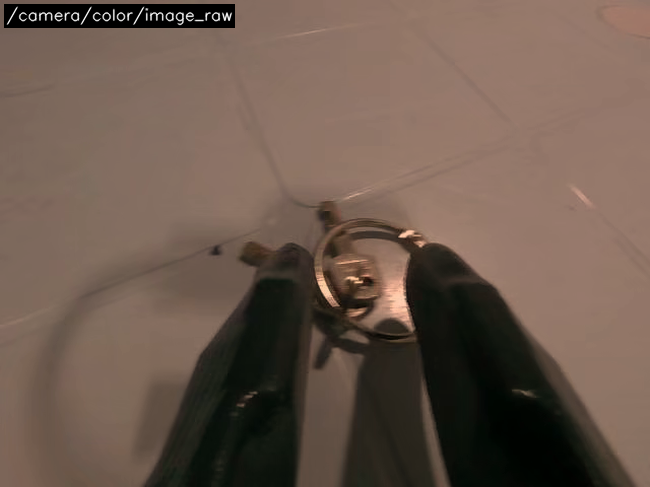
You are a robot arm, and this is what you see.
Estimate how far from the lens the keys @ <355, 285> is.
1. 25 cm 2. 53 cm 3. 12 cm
3.
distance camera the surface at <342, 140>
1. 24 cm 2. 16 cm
2.
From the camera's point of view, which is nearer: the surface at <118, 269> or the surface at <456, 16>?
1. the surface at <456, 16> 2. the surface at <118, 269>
2.
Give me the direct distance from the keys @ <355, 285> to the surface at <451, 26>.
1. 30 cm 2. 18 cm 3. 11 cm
2.
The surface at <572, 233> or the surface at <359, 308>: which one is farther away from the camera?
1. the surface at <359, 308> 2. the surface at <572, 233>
2.
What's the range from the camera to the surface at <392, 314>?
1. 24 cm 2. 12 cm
2.
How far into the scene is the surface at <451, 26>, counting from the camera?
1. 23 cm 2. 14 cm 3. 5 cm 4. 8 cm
1.
